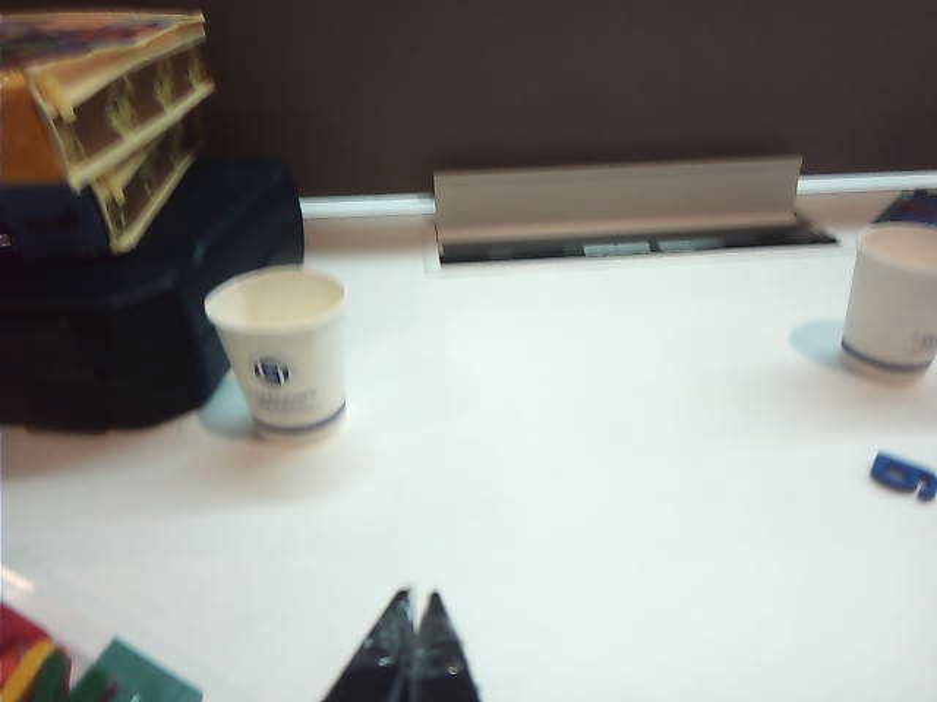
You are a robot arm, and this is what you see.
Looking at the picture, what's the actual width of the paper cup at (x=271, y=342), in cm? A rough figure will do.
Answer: 6 centimeters.
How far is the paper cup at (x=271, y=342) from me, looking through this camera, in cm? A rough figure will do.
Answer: 34 centimeters.
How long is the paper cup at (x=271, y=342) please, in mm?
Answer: 94 millimeters.
